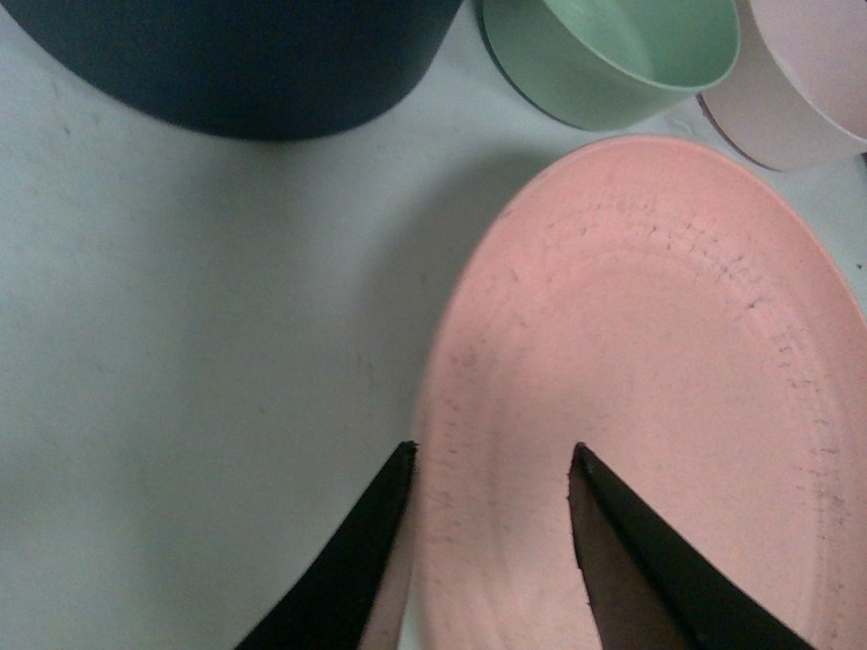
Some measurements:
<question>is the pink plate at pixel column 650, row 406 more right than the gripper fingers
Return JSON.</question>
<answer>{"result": true}</answer>
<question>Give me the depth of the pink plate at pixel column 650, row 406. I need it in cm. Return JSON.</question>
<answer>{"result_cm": 19.8}</answer>
